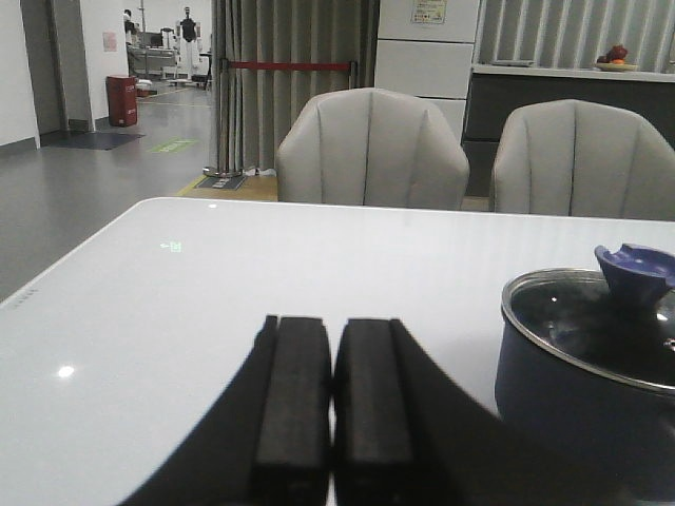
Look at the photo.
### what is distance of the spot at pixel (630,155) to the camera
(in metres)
I'd say 1.315 m.

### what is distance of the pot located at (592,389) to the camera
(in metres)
I'd say 0.310 m.

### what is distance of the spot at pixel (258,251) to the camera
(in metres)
I'd say 0.698 m.

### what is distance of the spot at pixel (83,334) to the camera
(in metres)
I'd say 0.484 m.

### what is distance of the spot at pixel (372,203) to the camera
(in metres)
I'd say 1.415 m.

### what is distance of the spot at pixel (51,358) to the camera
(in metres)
I'd say 0.447 m.

